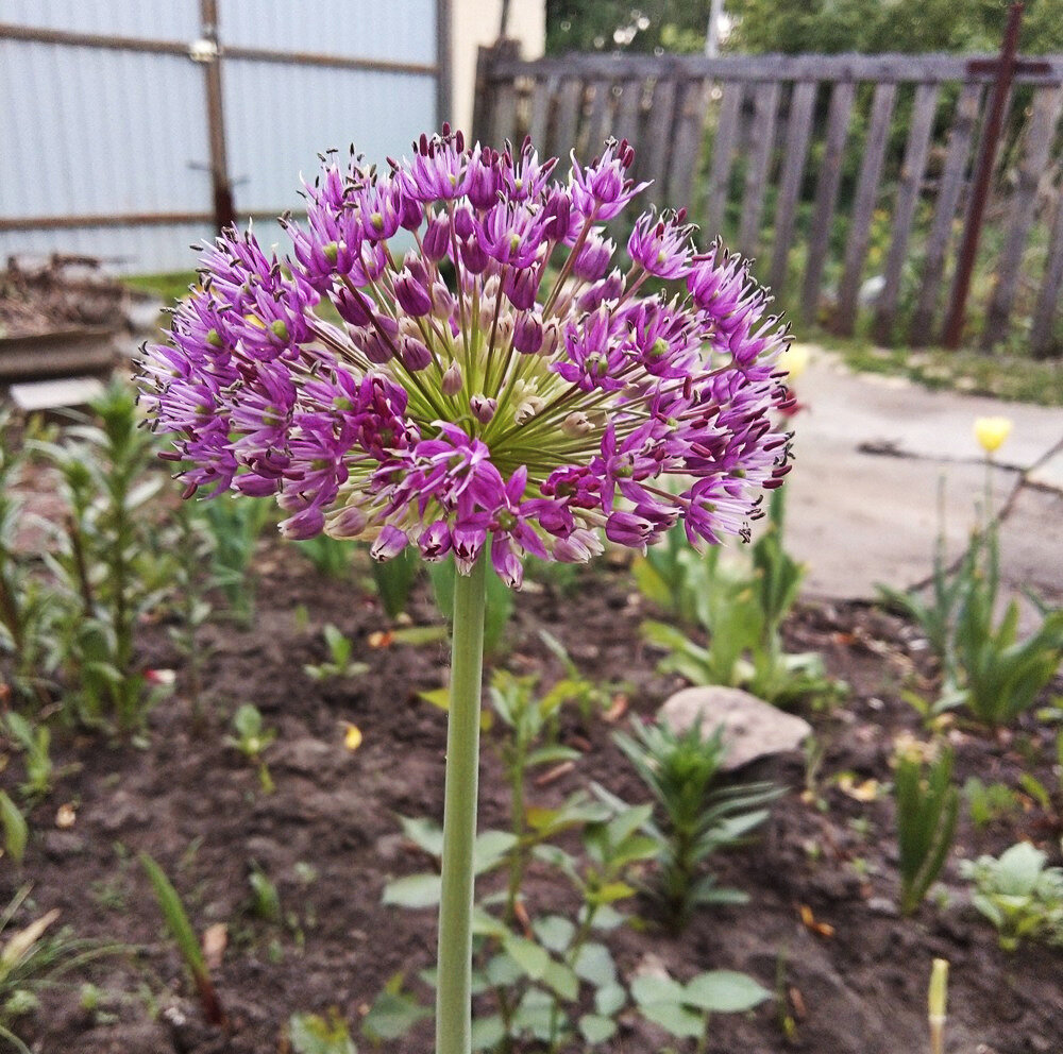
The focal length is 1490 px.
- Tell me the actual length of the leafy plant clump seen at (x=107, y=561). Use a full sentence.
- The overall length of the leafy plant clump seen at (x=107, y=561) works out to 1.0ft.
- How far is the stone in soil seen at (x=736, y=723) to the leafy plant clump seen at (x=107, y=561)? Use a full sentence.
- The Euclidean distance from the stone in soil seen at (x=736, y=723) to the leafy plant clump seen at (x=107, y=561) measures 1.9ft.
